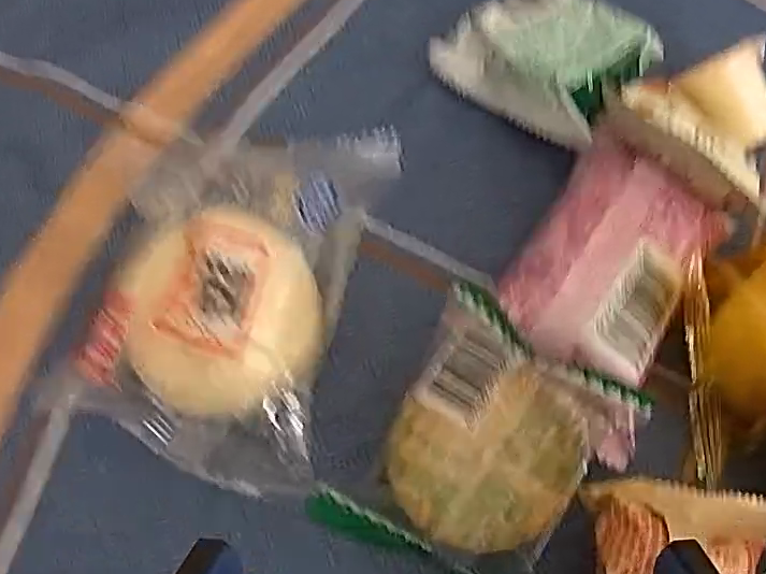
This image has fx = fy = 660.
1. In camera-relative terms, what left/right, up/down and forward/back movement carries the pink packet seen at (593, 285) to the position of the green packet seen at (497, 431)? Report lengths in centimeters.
2.9 to the left; 4.2 down; 1.2 back
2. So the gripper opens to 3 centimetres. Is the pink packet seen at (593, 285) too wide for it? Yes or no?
yes
